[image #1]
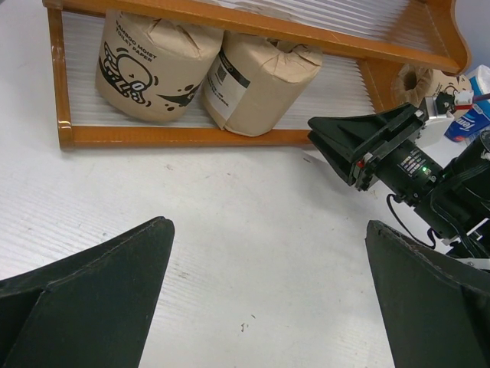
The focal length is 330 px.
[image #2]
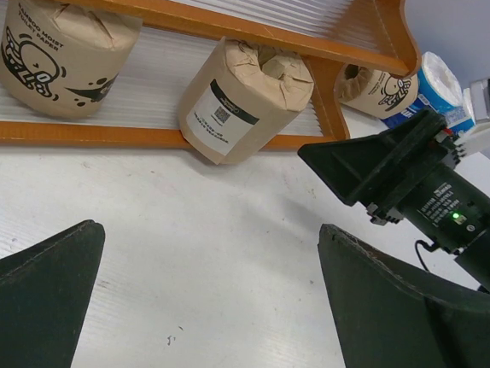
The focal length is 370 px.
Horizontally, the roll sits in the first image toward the left.
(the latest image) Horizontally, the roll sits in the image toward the left.
